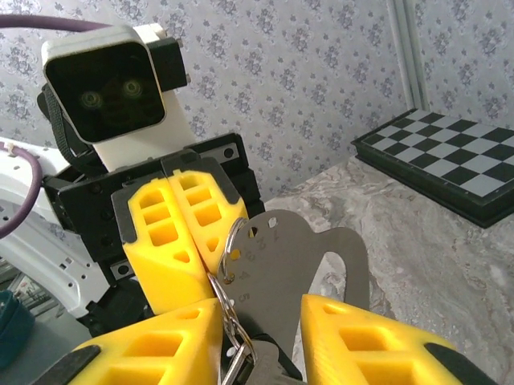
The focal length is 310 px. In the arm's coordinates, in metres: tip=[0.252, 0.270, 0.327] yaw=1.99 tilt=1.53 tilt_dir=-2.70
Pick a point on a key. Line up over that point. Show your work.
Key: at (278, 370)
Going straight down, the gripper lands at: (284, 350)
Gap right in the image ≈ -0.004 m
Gap up in the image ≈ -0.004 m
Image right, in the arm's axes = (cos(yaw), sin(yaw)) = (cos(1.99), sin(1.99)) = (-0.407, 0.913)
Image up, in the arm's axes = (-sin(yaw), cos(yaw)) = (-0.913, -0.407)
Move = gap right * image right + gap up * image up = -0.004 * (-0.407, 0.913) + (-0.004) * (-0.913, -0.407) = (0.005, -0.002) m
Target = tip + move = (0.252, 0.270) + (0.005, -0.002) = (0.257, 0.268) m
Length of the move = sqrt(0.005^2 + (-0.002)^2) = 0.005 m
Lined up to begin with (within 0.02 m)? 0.005 < 0.02, so yes
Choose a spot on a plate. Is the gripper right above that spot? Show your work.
Plate: at (308, 253)
Going straight down, the gripper lands at: (284, 350)
Gap right in the image ≈ 0.016 m
Gap up in the image ≈ 0.029 m
Image right, in the arm's axes = (cos(yaw), sin(yaw)) = (cos(1.99), sin(1.99)) = (-0.407, 0.913)
Image up, in the arm's axes = (-sin(yaw), cos(yaw)) = (-0.913, -0.407)
Move = gap right * image right + gap up * image up = 0.016 * (-0.407, 0.913) + 0.029 * (-0.913, -0.407) = (-0.033, 0.003) m
Target = tip + move = (0.252, 0.270) + (-0.033, 0.003) = (0.219, 0.273) m
Length of the move = sqrt((-0.033)^2 + 0.003^2) = 0.033 m
Lined up (within 0.02 m)? 0.033 >= 0.02, so no
